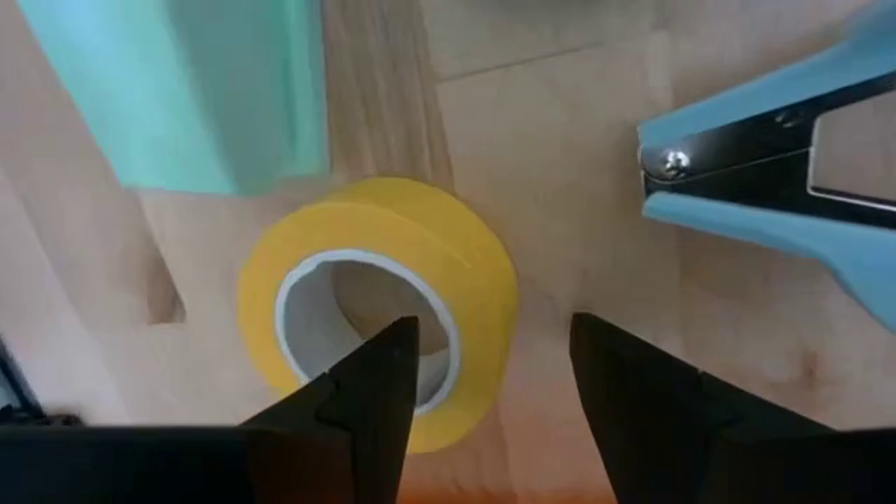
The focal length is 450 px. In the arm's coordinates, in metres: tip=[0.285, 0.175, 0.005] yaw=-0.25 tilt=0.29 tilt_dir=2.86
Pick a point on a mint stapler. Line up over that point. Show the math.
Mint stapler: at (189, 84)
Spot straight below the gripper: (493, 330)
Offset right in the image ≈ -0.044 m
Offset up in the image ≈ 0.056 m
Image right, in the arm's axes = (cos(yaw), sin(yaw)) = (cos(-0.25), sin(-0.25)) = (0.969, -0.247)
Image up, in the arm's axes = (-sin(yaw), cos(yaw)) = (0.247, 0.969)
Move = offset right × image right + offset up × image up = -0.044 × (0.969, -0.247) + 0.056 × (0.247, 0.969) = (-0.029, 0.065) m
Goal = tip + move = (0.285, 0.175) + (-0.029, 0.065) = (0.256, 0.240) m
Length of the move = √((-0.029)² + 0.065²) = 0.071 m
Lined up before moving (within 0.02 m)? 0.071 ≥ 0.02, so no
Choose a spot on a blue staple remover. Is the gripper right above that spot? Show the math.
Blue staple remover: at (786, 147)
Spot straight below the gripper: (493, 330)
Offset right in the image ≈ 0.049 m
Offset up in the image ≈ 0.047 m
Image right, in the arm's axes = (cos(yaw), sin(yaw)) = (cos(-0.25), sin(-0.25)) = (0.969, -0.247)
Image up, in the arm's axes = (-sin(yaw), cos(yaw)) = (0.247, 0.969)
Move = offset right × image right + offset up × image up = 0.049 × (0.969, -0.247) + 0.047 × (0.247, 0.969) = (0.059, 0.033) m
Goal = tip + move = (0.285, 0.175) + (0.059, 0.033) = (0.344, 0.208) m
Length of the move = √(0.059² + 0.033²) = 0.068 m
Lined up (within 0.02 m)? 0.068 ≥ 0.02, so no
